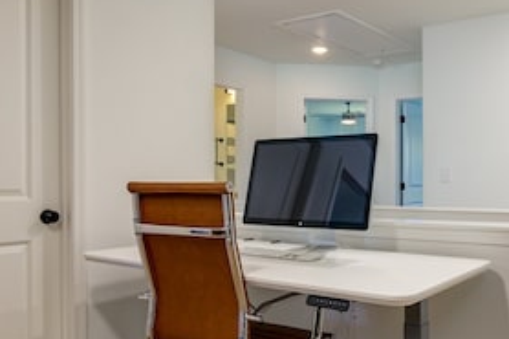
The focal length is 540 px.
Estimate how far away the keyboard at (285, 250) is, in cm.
221.7
